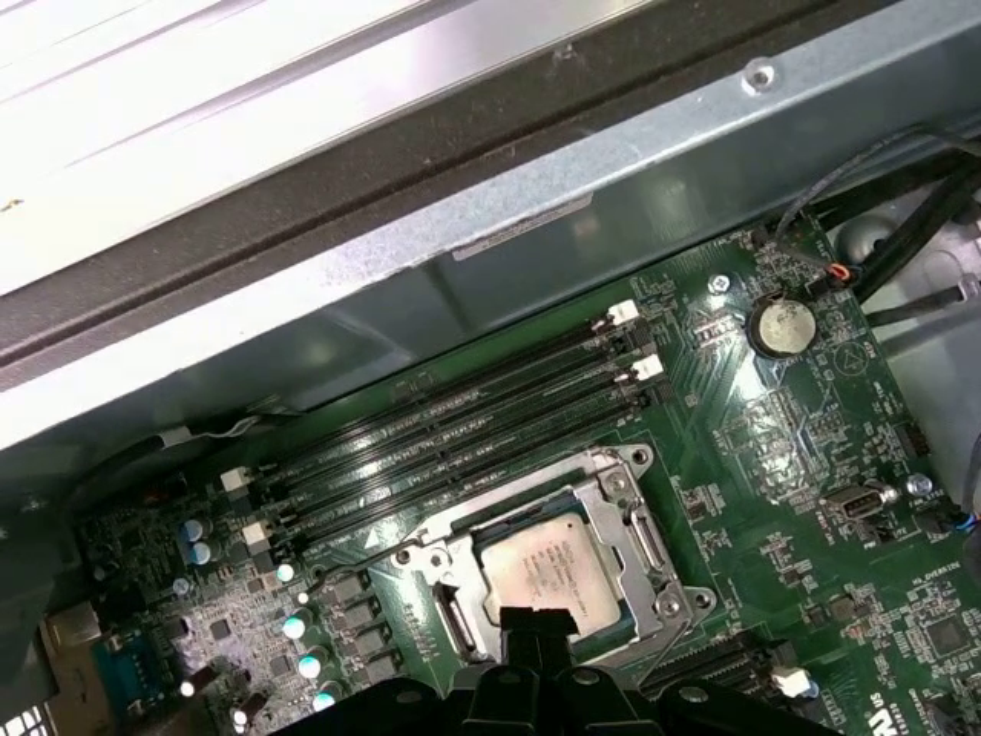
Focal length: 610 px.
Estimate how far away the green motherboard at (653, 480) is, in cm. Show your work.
True size ~ 28.0 cm
Opposite edges: (166, 479), (931, 482)
Apparent size = sqrt((931 - 166)**2 + (482 - 479)**2) = 765 px
Distance = focal length * true size / apparent size = 610 * 28.0 / 765 = 22.3 cm
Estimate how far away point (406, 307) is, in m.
0.14
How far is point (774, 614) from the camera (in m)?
0.21
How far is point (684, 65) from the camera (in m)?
0.08
